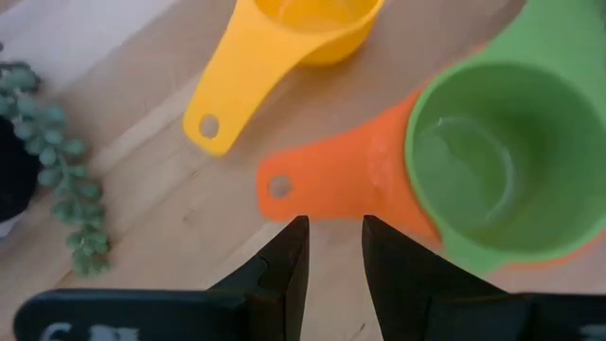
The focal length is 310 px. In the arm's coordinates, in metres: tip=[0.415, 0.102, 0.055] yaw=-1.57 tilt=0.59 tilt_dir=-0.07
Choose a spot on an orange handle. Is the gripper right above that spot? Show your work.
Orange handle: at (322, 180)
Going straight down, the gripper lands at: (320, 234)
Offset right in the image: about -0.003 m
Offset up in the image: about 0.019 m
Image right, in the arm's axes = (cos(yaw), sin(yaw)) = (cos(-1.57), sin(-1.57)) = (0.001, -1.000)
Image up, in the arm's axes = (-sin(yaw), cos(yaw)) = (1.000, 0.001)
Move = offset right * image right + offset up * image up = -0.003 * (0.001, -1.000) + 0.019 * (1.000, 0.001) = (0.019, 0.003) m
New position = tip + move = (0.415, 0.102) + (0.019, 0.003) = (0.434, 0.105) m
Length of the move = sqrt(0.019^2 + 0.003^2) = 0.019 m
Lined up (within 0.02 m)? 0.019 < 0.02, so yes
